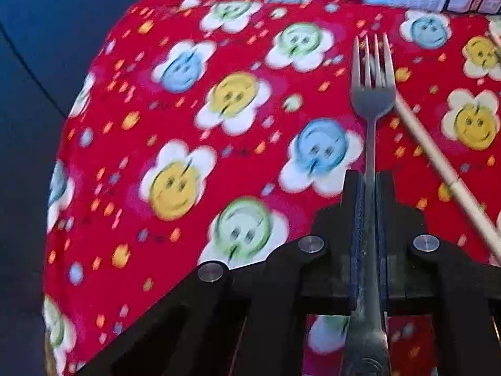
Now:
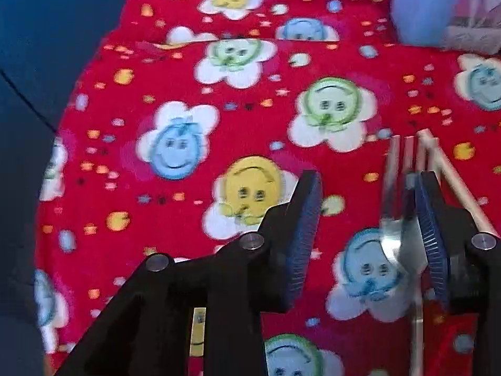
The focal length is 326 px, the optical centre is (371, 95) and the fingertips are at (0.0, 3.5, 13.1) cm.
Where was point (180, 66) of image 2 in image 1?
[189, 19]
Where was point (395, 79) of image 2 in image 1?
[350, 24]
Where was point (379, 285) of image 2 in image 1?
[324, 164]
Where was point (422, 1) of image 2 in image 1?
out of view
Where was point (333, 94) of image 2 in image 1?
[301, 33]
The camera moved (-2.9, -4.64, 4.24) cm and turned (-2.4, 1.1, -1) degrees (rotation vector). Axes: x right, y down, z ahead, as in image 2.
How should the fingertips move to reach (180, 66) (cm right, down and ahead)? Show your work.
Same point in image 1: (189, 19)
Lens distortion: too large to triangulate
Depth ≈ 14.4 cm
Right of the camera ≈ -9.7 cm
Down from the camera ≈ -1.5 cm
From the fingertips = (right, down, depth) - fingertips = (-9.7, -1.5, 14.4) - (0.0, 3.5, 13.1) = (-9.7, -5.0, 1.3) cm
Between the fingers? no
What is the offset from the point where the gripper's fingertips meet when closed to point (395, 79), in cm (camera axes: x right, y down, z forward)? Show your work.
Same point in image 1: (350, 24)
Lens distortion: small
Without the rotation = (350, 24) rotated by (2.4, -1.1, 1) degrees = (345, 9)
Shift in y = 9 - 79 = -70 px
Pixels from centre = 9 - 95 = -86 px
Depth = (focal length × move down - pixels from centre × move ahead) / shift = (326 × (-4.64) - (-86) × 4.24) / (-70) = (-1512.64 - (-364.64)) / (-70) = -1148 / (-70) = 16.4 cm
Right of the camera = (x - centre x) × depth / focal length = (395 - 371) × 16.4 / 326 = 1.2 cm
Down from the camera = (y - centre y) × depth / focal length = (79 - 95) × 16.4 / 326 = -0.8 cm
From the fingertips = (right, down, depth) - fingertips = (1.2, -0.8, 16.4) - (0.0, 3.5, 13.1) = (1.2, -4.3, 3.3) cm
Between the fingers? no
